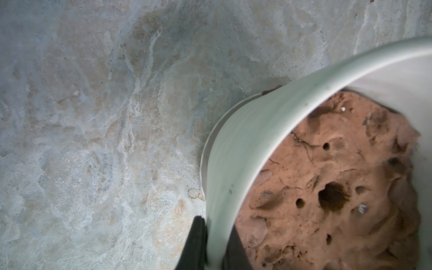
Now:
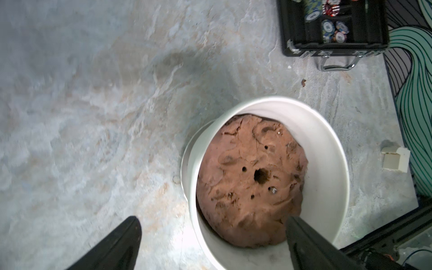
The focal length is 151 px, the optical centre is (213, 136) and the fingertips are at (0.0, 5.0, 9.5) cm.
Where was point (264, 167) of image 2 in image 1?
[333, 181]
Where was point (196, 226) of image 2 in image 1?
out of view
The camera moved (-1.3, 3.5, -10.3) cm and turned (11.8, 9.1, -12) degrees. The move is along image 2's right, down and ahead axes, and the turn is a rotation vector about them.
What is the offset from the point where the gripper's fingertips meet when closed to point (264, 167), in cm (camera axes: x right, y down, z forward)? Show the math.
Same point in image 1: (333, 181)
Lens distortion: small
Without the rotation = (333, 181) rotated by (-11.8, -9.1, 12) degrees = (293, 233)
Parallax in y = 233 - 167 = 66 px
Pixels from centre = 233 - 136 = 97 px
Depth = (focal length * move down - pixels from centre * move ahead) / parallax = (151 * 3.5 - 97 * (-10.3)) / 66 = (528.5 - (-999.1)) / 66 = 1527.6 / 66 = 23.1 cm
Right of the camera: about 7.7 cm
Down from the camera: about 4.5 cm
Offset = (right, down, depth) - fingertips = (7.7, 4.5, 23.1) - (0.0, 5.0, 9.5) = (7.7, -0.5, 13.6) cm
Between the fingers? no
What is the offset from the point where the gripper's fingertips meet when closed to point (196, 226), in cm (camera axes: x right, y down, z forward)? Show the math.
Same point in image 1: out of view, so can't triangulate
Estimated depth: about 15.2 cm
Right of the camera: about -1.7 cm
Down from the camera: about 8.5 cm
Offset = (right, down, depth) - fingertips = (-1.7, 8.5, 15.2) - (0.0, 5.0, 9.5) = (-1.7, 3.5, 5.7) cm
Between the fingers? no
